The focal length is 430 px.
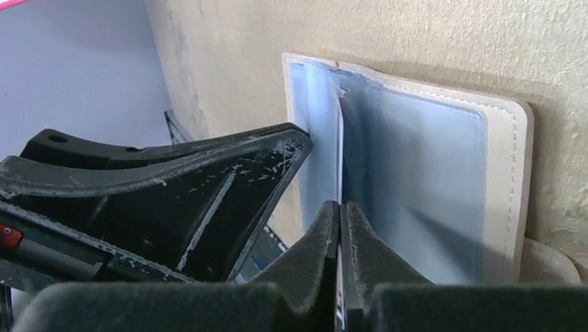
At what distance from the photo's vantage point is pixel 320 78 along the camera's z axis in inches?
7.56

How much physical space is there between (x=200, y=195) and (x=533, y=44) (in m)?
0.141

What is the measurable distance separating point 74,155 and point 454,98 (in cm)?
16.2

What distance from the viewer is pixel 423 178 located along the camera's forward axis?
0.145 meters

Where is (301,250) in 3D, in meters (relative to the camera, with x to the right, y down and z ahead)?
(0.002, 0.019, 0.098)

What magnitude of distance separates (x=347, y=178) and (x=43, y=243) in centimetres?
12.2

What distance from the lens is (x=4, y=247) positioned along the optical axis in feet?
0.552

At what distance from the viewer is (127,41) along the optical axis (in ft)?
2.332

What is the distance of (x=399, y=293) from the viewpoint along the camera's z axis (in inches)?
1.31

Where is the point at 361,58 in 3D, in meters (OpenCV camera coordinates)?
(0.027, -0.043, 0.169)

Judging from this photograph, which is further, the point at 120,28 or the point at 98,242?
the point at 120,28

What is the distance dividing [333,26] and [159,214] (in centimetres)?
10.8

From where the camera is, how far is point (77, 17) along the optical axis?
67.3 cm

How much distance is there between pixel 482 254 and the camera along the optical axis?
12.7 cm

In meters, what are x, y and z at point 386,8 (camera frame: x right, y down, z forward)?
(0.032, -0.055, 0.145)

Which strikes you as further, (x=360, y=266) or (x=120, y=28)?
(x=120, y=28)

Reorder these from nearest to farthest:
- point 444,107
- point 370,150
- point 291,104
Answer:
1. point 444,107
2. point 370,150
3. point 291,104

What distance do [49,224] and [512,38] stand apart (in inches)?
6.68

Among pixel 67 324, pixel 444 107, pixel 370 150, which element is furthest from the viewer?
pixel 370 150

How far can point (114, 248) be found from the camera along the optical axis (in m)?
0.179

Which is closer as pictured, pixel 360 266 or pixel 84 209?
pixel 360 266

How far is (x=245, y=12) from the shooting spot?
277 mm

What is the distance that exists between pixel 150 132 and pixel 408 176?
0.691m
